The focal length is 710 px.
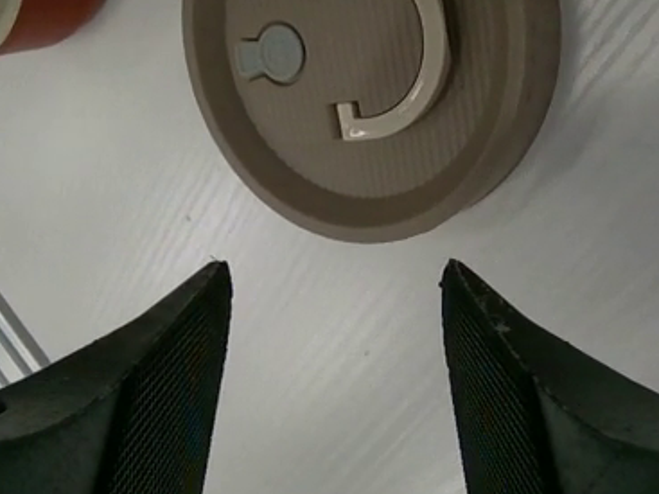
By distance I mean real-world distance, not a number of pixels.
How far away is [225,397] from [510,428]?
0.226 metres

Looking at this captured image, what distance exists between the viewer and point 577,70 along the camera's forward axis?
6.60 inches

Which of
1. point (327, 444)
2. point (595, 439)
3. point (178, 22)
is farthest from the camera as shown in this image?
point (327, 444)

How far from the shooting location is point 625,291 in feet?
0.591

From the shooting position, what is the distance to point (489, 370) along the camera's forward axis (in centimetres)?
9.9

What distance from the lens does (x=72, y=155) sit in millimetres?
311

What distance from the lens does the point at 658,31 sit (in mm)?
154

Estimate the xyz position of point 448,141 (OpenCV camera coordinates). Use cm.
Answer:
(3.1, -2.8, 18.1)

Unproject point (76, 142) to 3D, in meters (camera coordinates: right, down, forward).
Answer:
(-0.110, -0.046, 0.306)

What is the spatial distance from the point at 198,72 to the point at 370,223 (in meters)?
0.074

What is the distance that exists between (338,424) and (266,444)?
44 mm

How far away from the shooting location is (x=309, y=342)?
25.8 centimetres

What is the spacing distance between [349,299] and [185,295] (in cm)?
12.1

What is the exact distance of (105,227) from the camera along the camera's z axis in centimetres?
31.4

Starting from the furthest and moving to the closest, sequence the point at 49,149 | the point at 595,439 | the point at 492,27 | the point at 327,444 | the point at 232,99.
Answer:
the point at 49,149
the point at 327,444
the point at 232,99
the point at 492,27
the point at 595,439

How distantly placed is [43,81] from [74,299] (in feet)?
0.351

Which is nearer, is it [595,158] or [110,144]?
[595,158]

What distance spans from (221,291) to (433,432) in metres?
0.127

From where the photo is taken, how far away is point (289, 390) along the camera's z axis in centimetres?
27.3

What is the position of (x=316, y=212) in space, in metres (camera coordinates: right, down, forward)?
(-0.004, -0.011, 0.215)

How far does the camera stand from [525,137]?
172 millimetres

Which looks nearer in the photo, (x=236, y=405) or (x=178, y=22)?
(x=178, y=22)
